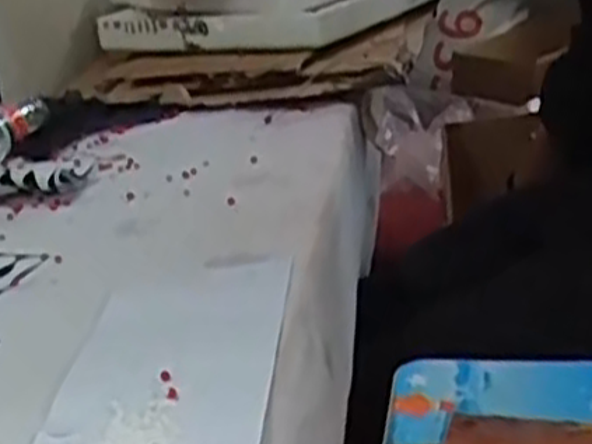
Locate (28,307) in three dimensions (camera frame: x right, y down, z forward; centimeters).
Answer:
(-21.8, 7.0, 78.5)

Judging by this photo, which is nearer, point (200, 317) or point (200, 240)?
point (200, 317)

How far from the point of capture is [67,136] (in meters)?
1.254

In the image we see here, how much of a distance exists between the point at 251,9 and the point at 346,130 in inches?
15.07

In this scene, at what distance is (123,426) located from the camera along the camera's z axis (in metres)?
0.599

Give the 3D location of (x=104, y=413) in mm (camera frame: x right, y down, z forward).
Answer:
(-122, 122, 613)

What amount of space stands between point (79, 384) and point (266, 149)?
1.566ft

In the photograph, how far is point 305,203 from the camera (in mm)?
915

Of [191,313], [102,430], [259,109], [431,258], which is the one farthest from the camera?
[431,258]

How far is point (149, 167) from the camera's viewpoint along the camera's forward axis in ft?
3.576

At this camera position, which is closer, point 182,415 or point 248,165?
point 182,415

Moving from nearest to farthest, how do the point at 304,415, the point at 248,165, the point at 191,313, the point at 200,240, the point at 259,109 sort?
the point at 304,415, the point at 191,313, the point at 200,240, the point at 248,165, the point at 259,109

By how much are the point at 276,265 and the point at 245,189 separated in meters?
0.217

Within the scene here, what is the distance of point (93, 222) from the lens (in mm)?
965

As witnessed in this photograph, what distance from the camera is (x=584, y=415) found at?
925mm

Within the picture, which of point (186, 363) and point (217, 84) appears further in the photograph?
point (217, 84)

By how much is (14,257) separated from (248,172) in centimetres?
25.8

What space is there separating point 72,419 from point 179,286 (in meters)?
0.182

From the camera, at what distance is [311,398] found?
0.678 m

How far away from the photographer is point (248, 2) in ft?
4.622

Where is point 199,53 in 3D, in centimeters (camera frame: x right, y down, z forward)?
(-14.4, -25.1, 144.4)

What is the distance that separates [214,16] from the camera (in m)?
1.449

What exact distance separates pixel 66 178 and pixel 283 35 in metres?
0.472
